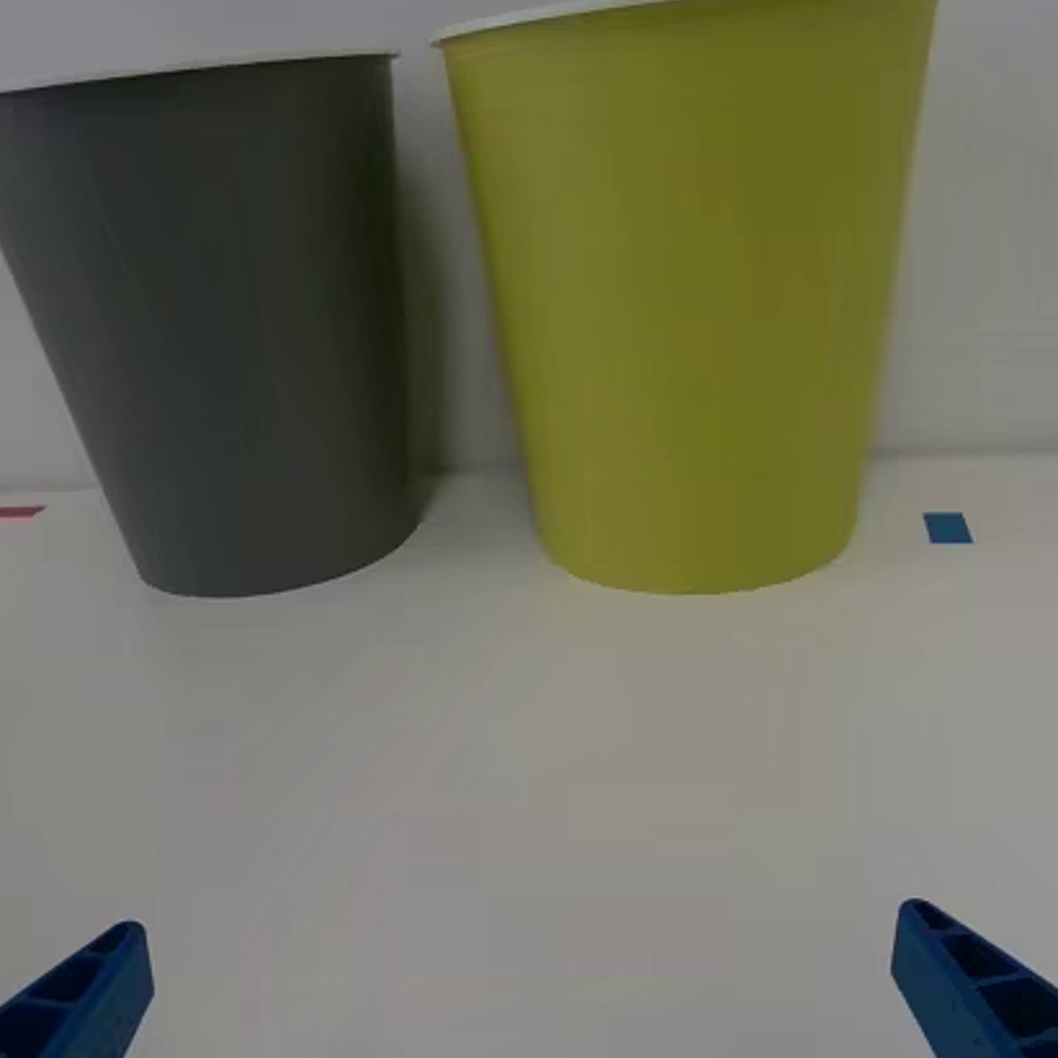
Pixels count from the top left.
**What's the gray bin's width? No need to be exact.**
Somewhere near 162 mm.

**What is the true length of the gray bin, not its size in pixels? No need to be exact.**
228 mm end to end.

